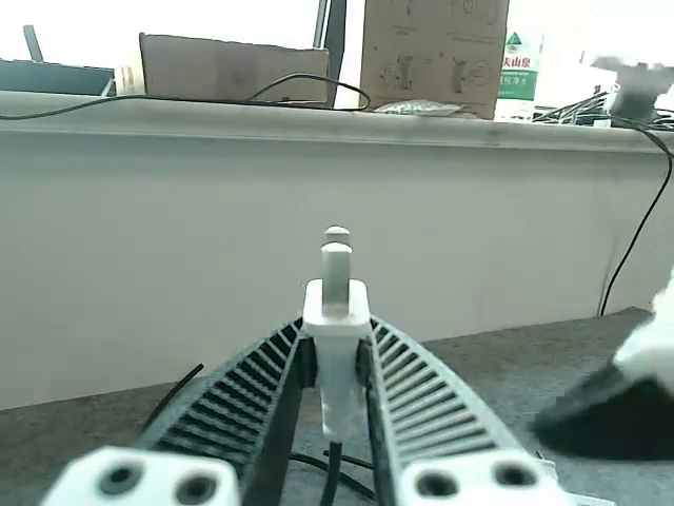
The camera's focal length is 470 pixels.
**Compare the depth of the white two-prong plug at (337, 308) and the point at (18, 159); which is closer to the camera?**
Going with the white two-prong plug at (337, 308).

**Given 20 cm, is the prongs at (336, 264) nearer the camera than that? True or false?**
true

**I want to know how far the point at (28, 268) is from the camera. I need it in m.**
0.40 m.

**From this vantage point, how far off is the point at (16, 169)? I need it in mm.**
It's 382 mm away.

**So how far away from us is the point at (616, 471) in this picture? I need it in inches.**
14 in from the camera.

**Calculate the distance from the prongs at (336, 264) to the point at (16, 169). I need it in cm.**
They're about 37 cm apart.

